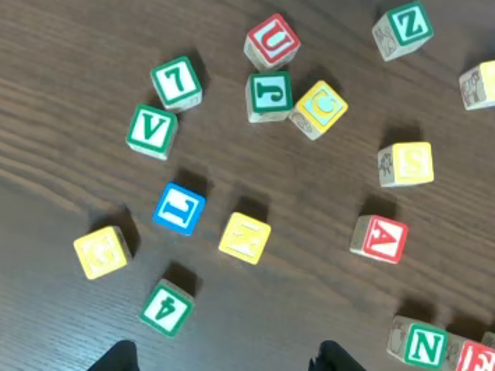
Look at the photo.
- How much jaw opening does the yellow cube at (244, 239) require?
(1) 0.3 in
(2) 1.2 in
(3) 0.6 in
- (2) 1.2 in
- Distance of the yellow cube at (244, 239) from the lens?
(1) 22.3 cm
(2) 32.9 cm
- (2) 32.9 cm
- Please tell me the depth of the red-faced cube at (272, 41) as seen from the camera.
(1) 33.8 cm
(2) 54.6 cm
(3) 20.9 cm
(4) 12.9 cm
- (1) 33.8 cm
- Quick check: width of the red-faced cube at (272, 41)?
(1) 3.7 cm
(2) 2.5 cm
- (1) 3.7 cm
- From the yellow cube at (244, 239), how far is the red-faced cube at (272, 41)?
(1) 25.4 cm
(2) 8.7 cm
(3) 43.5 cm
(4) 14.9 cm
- (4) 14.9 cm
